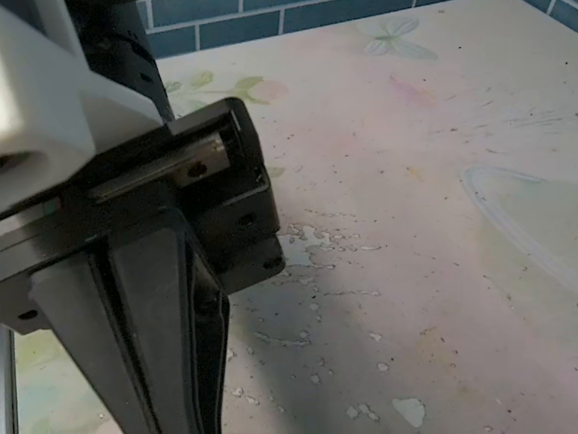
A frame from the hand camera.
The distance between the camera and pixel 147,283 comes out to 0.129 metres.
The additional distance from the camera to pixel 342,160, beyond pixel 495,357, is 0.140 metres.
Measured from the camera, pixel 311,62 is 0.643 metres away.
